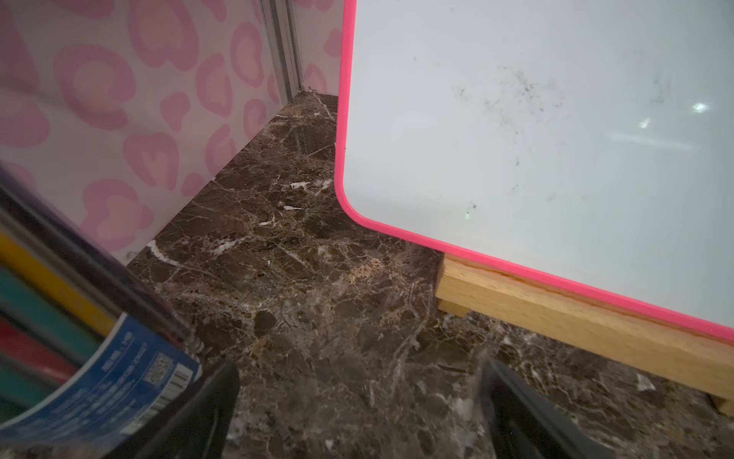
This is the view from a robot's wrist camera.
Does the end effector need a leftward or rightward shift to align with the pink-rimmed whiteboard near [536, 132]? right
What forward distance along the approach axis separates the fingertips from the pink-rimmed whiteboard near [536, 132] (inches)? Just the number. 2.1
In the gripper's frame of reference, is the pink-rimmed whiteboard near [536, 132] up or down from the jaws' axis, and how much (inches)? up by 2.9
